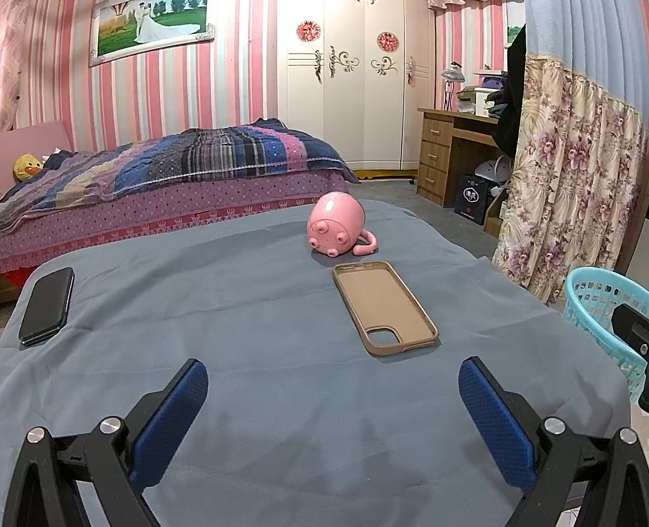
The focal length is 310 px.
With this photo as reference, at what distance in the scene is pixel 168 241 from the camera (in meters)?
0.449

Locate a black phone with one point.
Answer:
(46, 305)

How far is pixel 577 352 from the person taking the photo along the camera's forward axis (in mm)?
246

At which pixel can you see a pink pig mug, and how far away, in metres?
[337,225], 0.406 metres

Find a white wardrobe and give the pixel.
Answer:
[357,83]

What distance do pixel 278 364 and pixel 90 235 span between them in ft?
4.208

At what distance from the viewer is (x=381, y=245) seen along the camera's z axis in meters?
0.461

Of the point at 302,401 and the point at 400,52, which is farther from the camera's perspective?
the point at 400,52

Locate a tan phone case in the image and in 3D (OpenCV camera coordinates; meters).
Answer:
(384, 315), at (0.062, 0.054, 0.314)

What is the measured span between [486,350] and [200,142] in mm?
1617

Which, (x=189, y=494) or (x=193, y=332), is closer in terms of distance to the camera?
(x=189, y=494)

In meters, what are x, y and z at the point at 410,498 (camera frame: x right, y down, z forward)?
(0.055, 0.150, 0.149)

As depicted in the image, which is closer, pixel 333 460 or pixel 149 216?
pixel 333 460

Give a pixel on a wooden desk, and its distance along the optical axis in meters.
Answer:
(451,153), 2.011 meters

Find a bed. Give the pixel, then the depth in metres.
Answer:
(157, 178), 1.094 metres

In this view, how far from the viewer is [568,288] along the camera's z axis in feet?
1.112

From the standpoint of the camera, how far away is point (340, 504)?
149 millimetres

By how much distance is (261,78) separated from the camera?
2676mm

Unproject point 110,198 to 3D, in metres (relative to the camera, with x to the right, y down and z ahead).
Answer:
(-0.888, -0.276, 1.035)

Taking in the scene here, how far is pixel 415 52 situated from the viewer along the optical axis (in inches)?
94.32

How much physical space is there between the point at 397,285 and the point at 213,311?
0.213 m

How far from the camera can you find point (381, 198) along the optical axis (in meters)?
2.349

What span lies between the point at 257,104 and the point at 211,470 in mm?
3225
